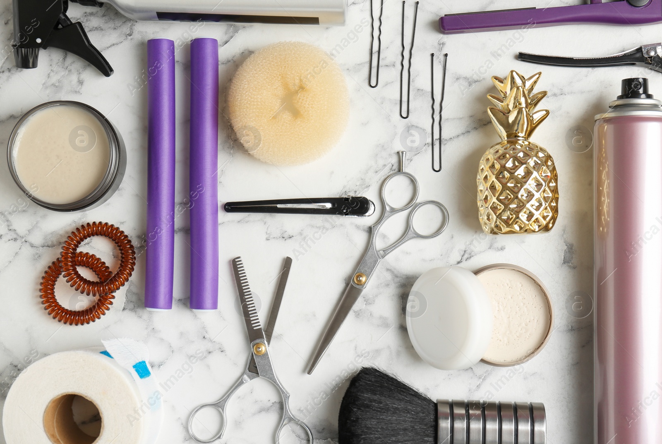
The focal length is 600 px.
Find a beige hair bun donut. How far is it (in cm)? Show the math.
Position in the image: (289, 102)
Edges: (273, 163), (303, 43)
Size in the image = √((303 - 273)² + (163 - 43)²) = 124 px
Actual size ≈ 8.3 cm
Distance from the camera = focal length · actual size / size in the image = 600 · 8.3 / 124 = 40.2 cm
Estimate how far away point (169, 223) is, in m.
0.419
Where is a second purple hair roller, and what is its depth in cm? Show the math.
Position in the image: (203, 173)
Edges: (203, 37), (203, 308)
Size in the image = 308 - 37 = 271 px
Actual size ≈ 18.8 cm
Distance from the camera = focal length · actual size / size in the image = 600 · 18.8 / 271 = 41.6 cm
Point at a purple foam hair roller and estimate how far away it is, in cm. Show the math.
Position in the image: (159, 175)
Edges: (159, 308), (161, 38)
Size in the image = √((161 - 159)² + (308 - 38)²) = 270 px
Actual size ≈ 18.9 cm
Distance from the camera = focal length · actual size / size in the image = 600 · 18.9 / 270 = 42.0 cm
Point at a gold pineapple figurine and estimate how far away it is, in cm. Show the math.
Position in the image: (517, 163)
Edges: (516, 72), (518, 232)
Size in the image = √((518 - 516)² + (232 - 72)²) = 160 px
Actual size ≈ 10.6 cm
Distance from the camera = focal length · actual size / size in the image = 600 · 10.6 / 160 = 39.8 cm
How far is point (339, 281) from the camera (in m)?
0.430
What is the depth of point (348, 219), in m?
0.430
